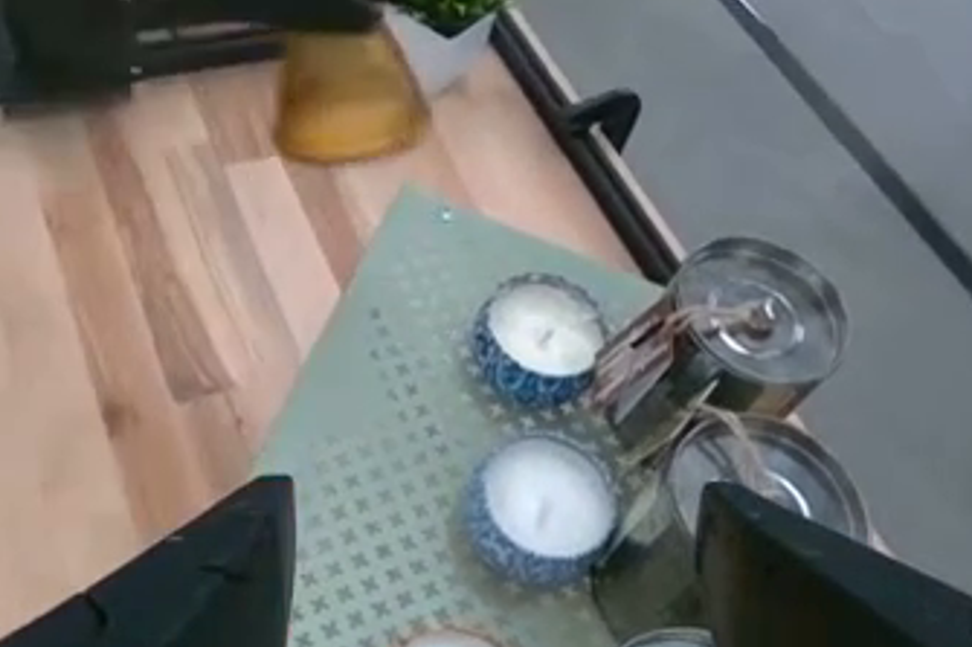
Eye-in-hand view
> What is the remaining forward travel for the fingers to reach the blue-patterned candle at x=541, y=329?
approximately 0.315 m
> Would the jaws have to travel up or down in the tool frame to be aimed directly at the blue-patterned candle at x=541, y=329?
down
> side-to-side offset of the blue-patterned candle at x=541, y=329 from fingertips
right by 0.049 m
